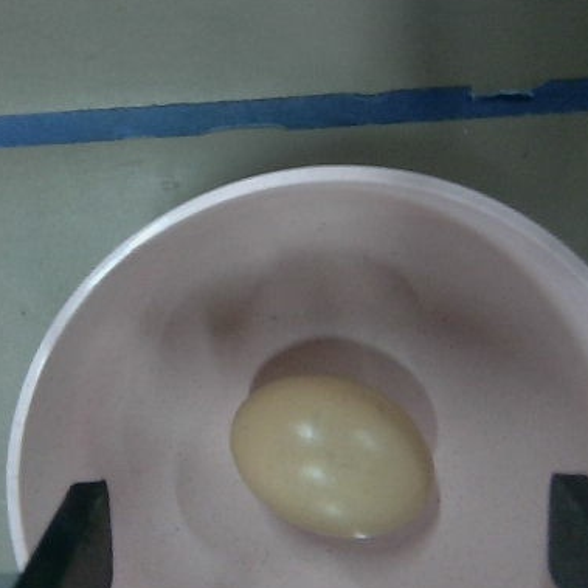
Query: Along the gripper's forward direction, how far do the fingertips have left to the egg?
Result: roughly 3.5 cm
Query: How far do the fingertips need to slide left or right to match up with the egg?
Result: right 0.6 cm
